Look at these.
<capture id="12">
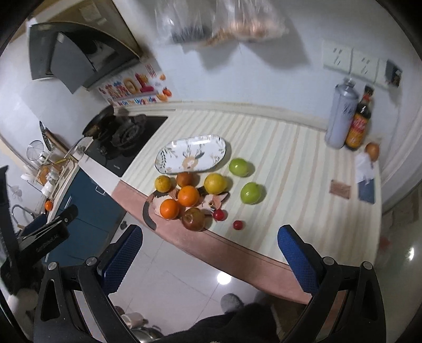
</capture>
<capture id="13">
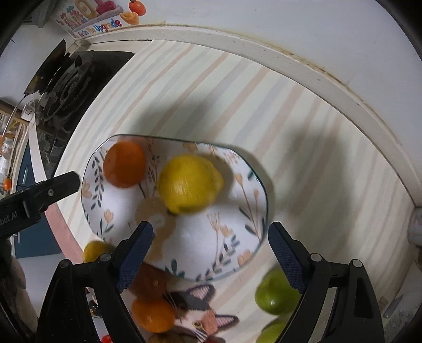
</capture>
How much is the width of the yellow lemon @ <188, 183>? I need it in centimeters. 6.2
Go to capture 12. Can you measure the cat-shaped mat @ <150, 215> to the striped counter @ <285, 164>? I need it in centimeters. 47.6
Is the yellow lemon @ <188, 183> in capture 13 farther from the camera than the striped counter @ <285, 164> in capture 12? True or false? False.
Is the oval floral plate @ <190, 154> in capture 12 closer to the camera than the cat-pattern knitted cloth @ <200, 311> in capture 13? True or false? False.
